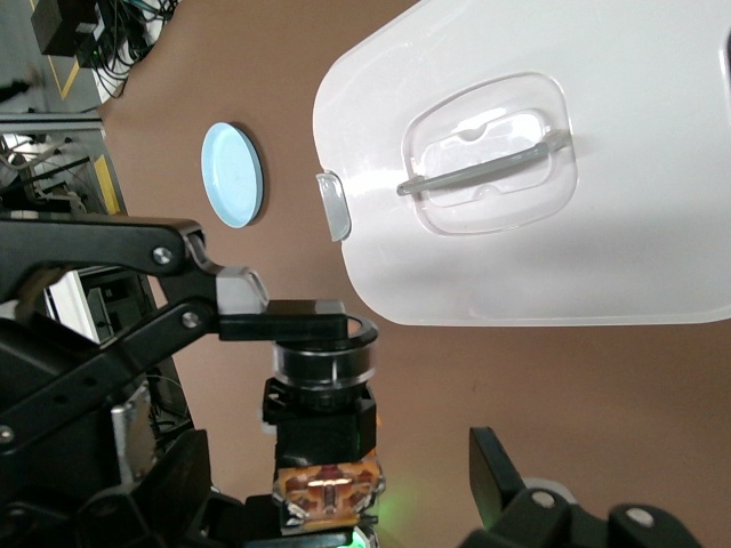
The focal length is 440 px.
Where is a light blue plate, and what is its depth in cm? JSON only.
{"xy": [230, 159], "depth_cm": 79.4}
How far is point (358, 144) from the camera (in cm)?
37.7
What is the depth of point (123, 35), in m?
0.935
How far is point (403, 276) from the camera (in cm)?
38.9
